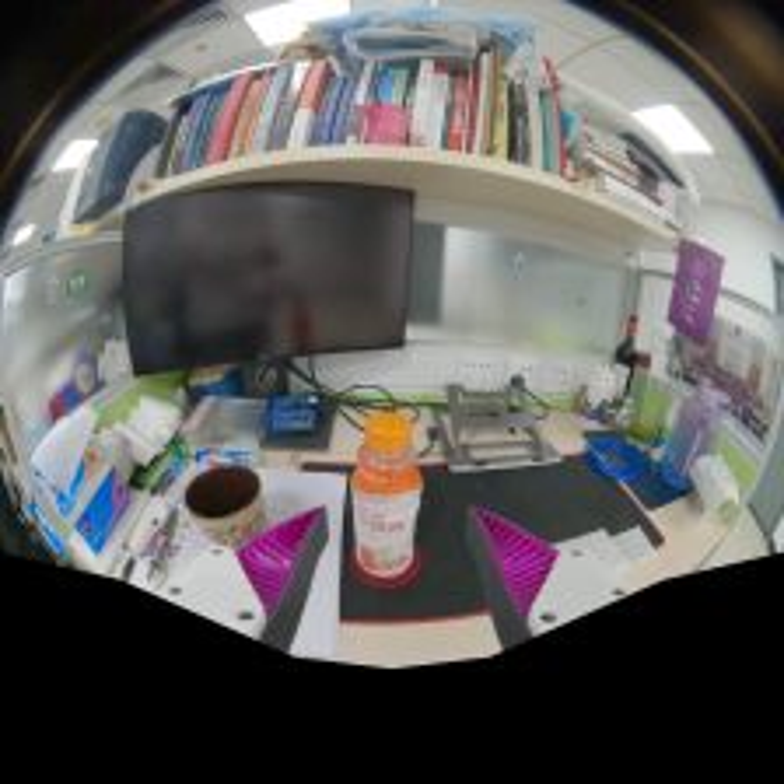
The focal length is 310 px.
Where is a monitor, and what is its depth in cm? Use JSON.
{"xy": [239, 274], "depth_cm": 44.5}
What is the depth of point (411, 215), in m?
0.51
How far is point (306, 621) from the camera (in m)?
0.24
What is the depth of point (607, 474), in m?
0.46
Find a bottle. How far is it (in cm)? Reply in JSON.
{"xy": [386, 481], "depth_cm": 22.8}
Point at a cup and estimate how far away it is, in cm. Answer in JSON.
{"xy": [225, 502], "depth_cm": 31.5}
